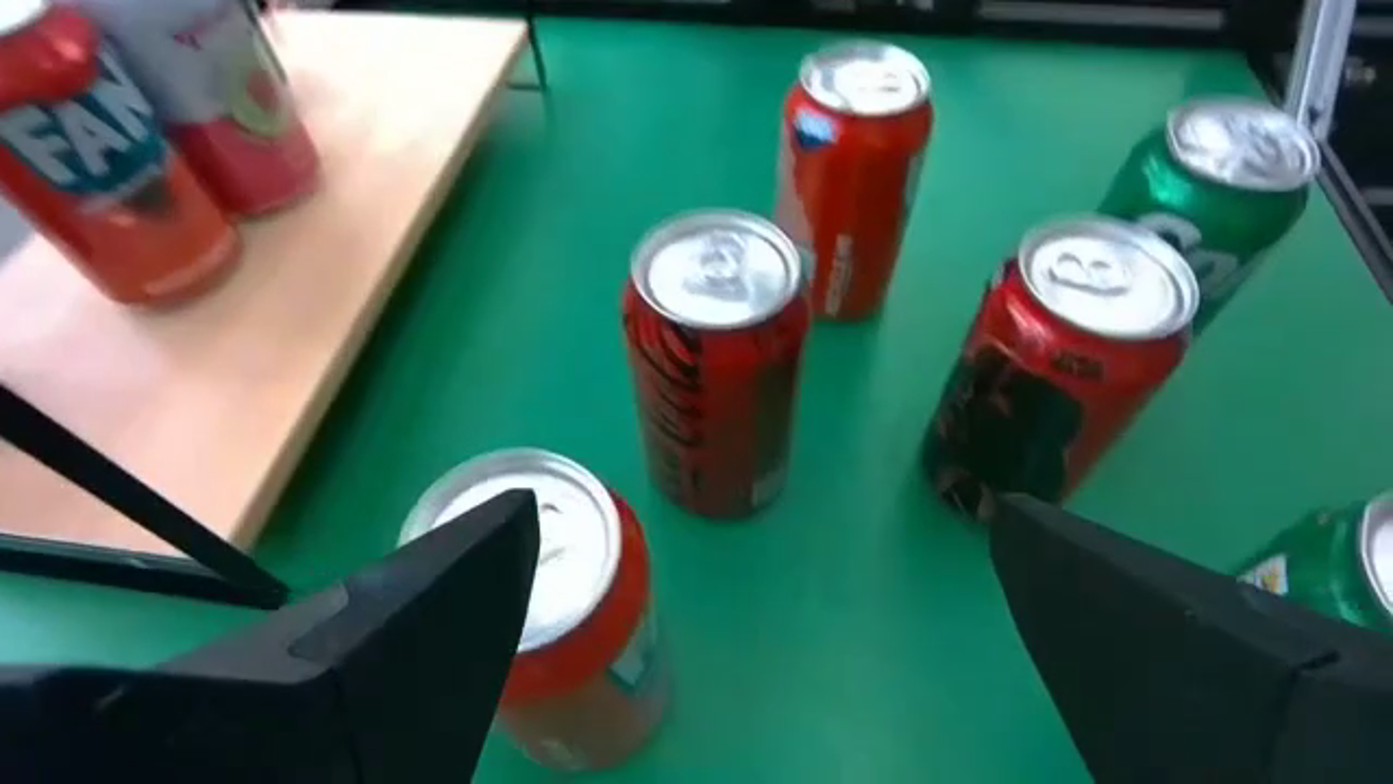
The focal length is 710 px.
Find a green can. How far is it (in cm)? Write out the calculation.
Position in the image: (1211, 184)
Edge pixels: (1143, 137), (1269, 247)
Size in the image = √((1269 - 1143)² + (247 - 137)²) = 167 px
Real size ≈ 6.2 cm
Depth = focal length × real size / size in the image = 710 × 6.2 / 167 = 26.4 cm
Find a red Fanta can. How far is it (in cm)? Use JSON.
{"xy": [99, 184], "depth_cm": 27.6}
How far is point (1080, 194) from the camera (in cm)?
43.4
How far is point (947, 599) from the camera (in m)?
0.29
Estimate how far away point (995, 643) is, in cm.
27.4
